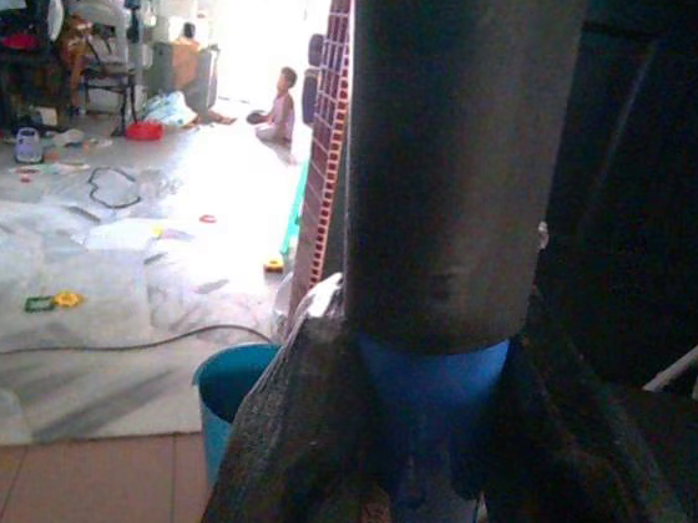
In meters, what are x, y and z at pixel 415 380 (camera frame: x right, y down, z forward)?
(0.008, 0.015, 0.064)

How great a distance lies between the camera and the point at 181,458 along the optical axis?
1.077 meters

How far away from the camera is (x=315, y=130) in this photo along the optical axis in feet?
3.453

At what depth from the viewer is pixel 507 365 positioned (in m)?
0.065

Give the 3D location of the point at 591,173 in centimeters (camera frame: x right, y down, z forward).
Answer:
(41.7, -15.1, 86.1)

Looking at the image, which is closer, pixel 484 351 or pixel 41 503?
pixel 484 351

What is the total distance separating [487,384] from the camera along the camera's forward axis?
6.5cm

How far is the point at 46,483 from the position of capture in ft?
3.225

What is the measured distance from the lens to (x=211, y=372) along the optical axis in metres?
1.005

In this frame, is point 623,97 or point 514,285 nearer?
point 514,285

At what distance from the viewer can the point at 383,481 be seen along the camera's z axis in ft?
0.249

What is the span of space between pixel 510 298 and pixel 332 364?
24mm

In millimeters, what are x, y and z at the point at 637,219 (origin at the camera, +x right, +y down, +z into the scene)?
(505, -73, 870)

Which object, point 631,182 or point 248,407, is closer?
point 248,407

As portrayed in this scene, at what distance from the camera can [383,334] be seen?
0.211ft

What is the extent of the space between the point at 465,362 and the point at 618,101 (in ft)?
3.019

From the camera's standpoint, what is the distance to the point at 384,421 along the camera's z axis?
0.231 feet

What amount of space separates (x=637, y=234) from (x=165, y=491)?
1010 millimetres

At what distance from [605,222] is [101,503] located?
1057 mm

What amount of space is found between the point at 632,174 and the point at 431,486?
0.927m
